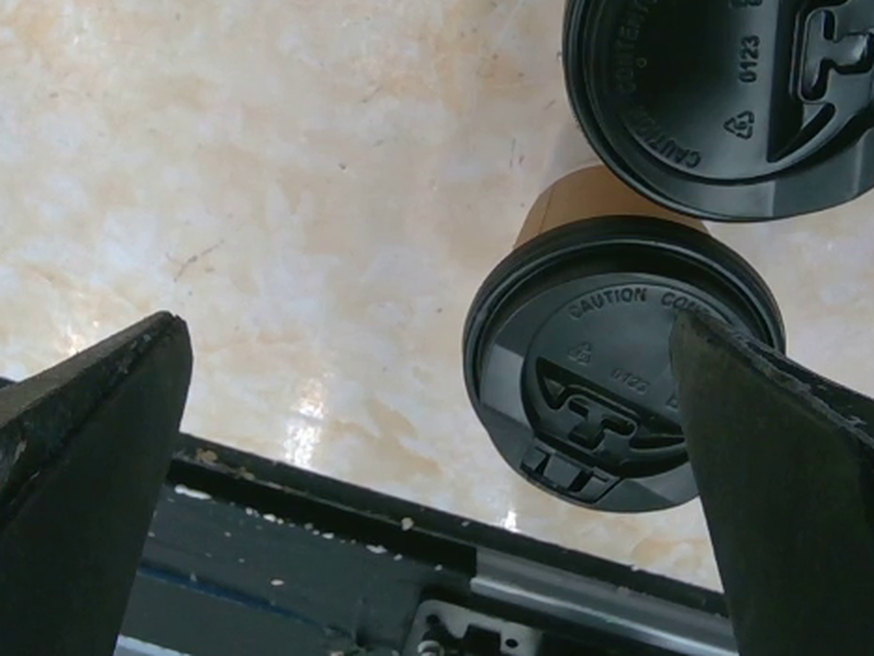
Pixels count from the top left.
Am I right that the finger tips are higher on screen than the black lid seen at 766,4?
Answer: No.
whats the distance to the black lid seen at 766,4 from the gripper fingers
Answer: The black lid seen at 766,4 lies roughly 10.1 cm from the fingertips.
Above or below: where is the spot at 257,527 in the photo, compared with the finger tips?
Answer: In the photo, the spot at 257,527 is below the finger tips.
